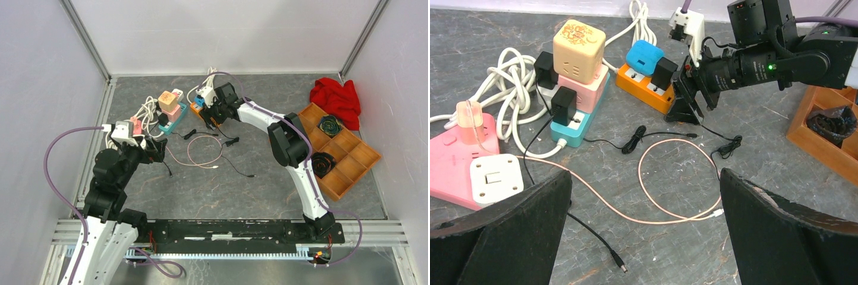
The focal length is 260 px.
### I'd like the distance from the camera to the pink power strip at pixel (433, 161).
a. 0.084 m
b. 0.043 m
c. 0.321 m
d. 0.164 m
c. 0.321 m

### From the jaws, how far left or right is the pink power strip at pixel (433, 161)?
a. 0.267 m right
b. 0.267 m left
b. 0.267 m left

